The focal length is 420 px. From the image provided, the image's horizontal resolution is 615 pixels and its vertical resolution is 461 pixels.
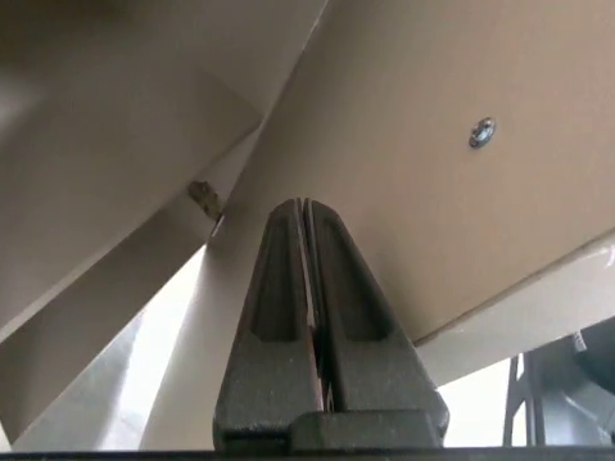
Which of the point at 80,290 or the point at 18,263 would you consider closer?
the point at 18,263

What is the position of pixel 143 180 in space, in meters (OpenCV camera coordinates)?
(-0.150, -0.046, 0.371)

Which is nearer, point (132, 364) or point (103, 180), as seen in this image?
point (103, 180)

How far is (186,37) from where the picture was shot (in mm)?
484

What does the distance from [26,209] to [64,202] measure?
2.8cm

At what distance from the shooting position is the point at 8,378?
0.454 m

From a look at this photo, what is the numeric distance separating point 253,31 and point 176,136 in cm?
15.2

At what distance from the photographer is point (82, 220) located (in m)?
0.319

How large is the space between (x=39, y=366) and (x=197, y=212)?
31.7cm

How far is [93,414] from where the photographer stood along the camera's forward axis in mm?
582

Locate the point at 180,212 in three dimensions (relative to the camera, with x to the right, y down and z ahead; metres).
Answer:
(-0.210, -0.030, 0.677)

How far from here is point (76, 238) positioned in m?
0.309

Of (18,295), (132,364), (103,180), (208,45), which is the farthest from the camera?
(132,364)

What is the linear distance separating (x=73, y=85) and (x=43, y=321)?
301 mm

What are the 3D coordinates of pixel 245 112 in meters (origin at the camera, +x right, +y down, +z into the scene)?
(-0.075, -0.143, 0.504)

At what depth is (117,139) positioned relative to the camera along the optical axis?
0.382 m

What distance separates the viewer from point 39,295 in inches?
10.73

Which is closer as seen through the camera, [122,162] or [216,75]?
[122,162]

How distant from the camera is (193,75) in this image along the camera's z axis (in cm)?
49.1

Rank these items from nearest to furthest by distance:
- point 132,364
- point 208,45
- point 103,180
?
point 103,180
point 208,45
point 132,364

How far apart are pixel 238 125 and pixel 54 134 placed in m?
0.196

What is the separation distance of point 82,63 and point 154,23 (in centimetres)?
10.8

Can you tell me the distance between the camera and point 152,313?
0.700m
